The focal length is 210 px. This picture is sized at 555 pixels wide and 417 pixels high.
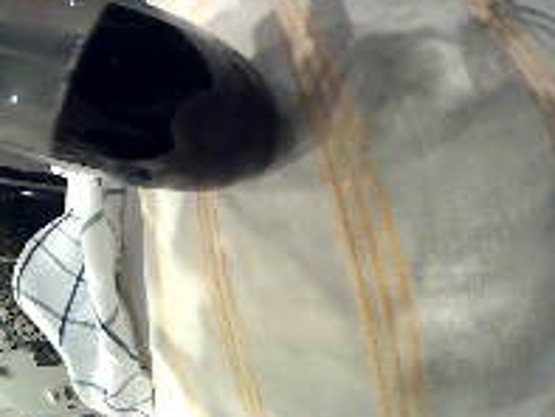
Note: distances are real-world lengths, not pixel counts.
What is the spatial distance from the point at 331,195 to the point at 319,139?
1.9 cm

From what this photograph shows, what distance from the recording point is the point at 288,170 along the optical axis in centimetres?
7.1

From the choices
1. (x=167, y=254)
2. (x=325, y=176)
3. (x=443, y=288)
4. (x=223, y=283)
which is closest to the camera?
(x=443, y=288)

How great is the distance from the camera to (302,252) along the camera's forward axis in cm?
6.6

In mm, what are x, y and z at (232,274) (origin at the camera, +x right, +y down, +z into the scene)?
(-18, 27, 83)

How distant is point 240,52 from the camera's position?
0.091m

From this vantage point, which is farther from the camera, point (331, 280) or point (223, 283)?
point (223, 283)

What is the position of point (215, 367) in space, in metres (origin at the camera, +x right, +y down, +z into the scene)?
(-0.031, 0.078, 0.089)

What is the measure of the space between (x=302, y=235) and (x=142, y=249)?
0.124 metres

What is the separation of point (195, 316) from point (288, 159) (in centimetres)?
8.7

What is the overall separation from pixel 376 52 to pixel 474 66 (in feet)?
0.107

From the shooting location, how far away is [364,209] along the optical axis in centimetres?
5.6

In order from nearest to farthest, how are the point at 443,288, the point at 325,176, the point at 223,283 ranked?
the point at 443,288 < the point at 325,176 < the point at 223,283

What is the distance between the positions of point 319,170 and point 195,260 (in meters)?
0.072

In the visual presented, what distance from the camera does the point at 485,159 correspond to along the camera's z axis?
0.124 ft

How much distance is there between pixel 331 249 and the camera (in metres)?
0.061

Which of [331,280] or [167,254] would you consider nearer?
[331,280]

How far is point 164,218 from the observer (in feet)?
0.383

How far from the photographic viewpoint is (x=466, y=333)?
3.8 centimetres

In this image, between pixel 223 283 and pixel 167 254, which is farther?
pixel 167 254

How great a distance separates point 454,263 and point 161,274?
13.8cm

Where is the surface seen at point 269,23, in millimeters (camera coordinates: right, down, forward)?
(-6, -91, 83)

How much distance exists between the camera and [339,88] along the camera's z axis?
0.202ft
